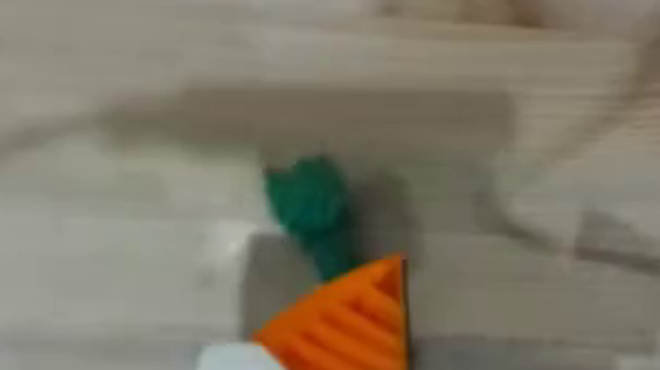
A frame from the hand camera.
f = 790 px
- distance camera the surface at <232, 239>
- The distance from the camera to the surface at <232, 239> is 33.8 cm.
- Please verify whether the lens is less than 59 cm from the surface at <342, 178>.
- yep
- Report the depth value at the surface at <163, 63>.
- The camera sees the surface at <163, 63> at a depth of 33.7 cm.
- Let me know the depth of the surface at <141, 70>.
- The distance from the camera to the surface at <141, 70> comes out to 33.6 cm.
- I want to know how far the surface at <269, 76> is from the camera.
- The camera depth at the surface at <269, 76> is 33.8 cm.
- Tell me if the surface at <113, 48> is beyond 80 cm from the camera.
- nope
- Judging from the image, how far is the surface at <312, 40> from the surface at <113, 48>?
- From the surface at <312, 40> to the surface at <113, 48> it is 8.0 cm.
